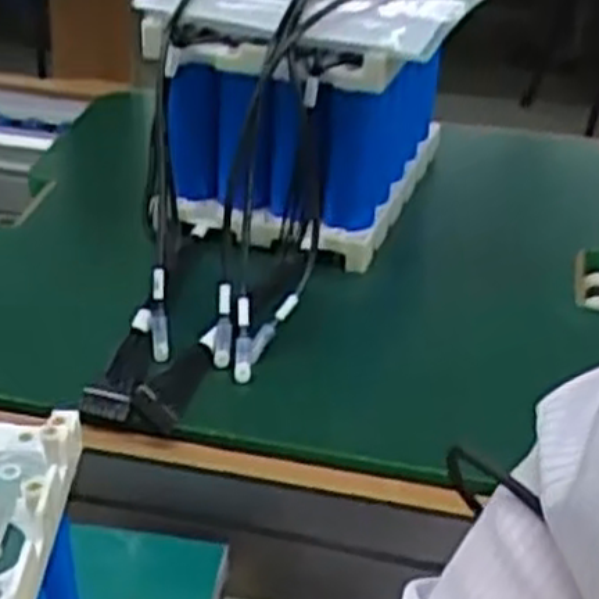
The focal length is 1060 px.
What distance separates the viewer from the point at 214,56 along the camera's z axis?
0.766 metres

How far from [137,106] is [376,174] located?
291 millimetres

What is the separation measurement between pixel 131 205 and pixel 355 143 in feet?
0.703

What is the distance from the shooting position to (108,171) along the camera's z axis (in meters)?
0.961

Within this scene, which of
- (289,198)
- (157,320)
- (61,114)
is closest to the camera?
(157,320)

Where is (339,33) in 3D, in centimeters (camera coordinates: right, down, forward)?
(2.7, -18.4, 76.9)

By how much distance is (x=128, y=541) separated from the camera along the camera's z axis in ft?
1.983

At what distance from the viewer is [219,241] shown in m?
0.820

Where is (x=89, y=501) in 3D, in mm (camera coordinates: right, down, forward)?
(-131, 126, 649)

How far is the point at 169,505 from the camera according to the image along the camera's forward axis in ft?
2.105

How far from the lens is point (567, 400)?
40.7 cm

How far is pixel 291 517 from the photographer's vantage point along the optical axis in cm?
63.0

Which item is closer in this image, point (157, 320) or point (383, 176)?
point (157, 320)

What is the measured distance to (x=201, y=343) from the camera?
2.303 ft

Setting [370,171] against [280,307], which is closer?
[280,307]

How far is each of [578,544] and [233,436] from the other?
0.310m

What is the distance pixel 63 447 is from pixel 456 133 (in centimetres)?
68.1

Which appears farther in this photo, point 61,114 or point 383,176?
point 61,114

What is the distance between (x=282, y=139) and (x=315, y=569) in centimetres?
30.3

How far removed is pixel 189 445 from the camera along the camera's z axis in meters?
0.628

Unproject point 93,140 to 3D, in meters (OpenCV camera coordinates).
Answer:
(-0.199, -0.153, 1.037)

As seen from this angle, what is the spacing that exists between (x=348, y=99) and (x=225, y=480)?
0.300 metres

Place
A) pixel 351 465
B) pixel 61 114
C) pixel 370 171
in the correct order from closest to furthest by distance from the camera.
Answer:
pixel 351 465 < pixel 370 171 < pixel 61 114
